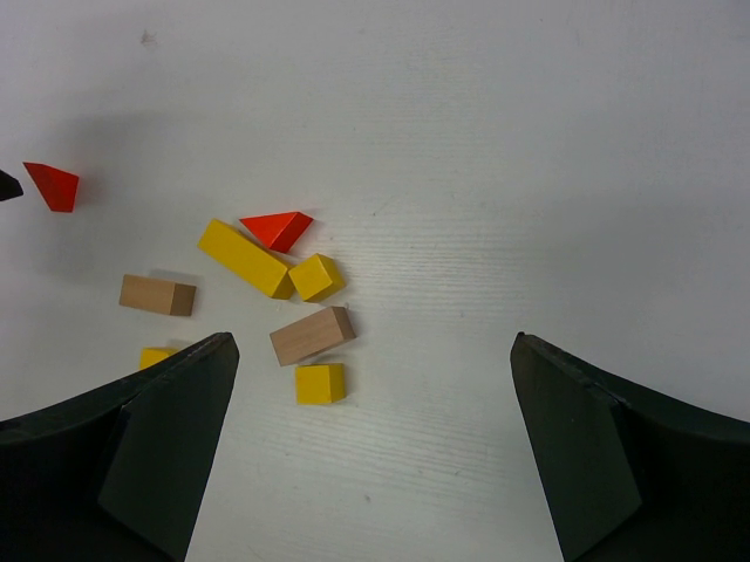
- If the separate tan block @ (x=147, y=293) were pushed sideways until it fit snugly against the yellow cube @ (x=321, y=385), which way would it travel in the photo, left or right?
- Right
- With x increasing toward the image's left edge, which of the separate tan block @ (x=147, y=293) or the wooden block @ (x=326, y=328) has the smaller x?
- The wooden block
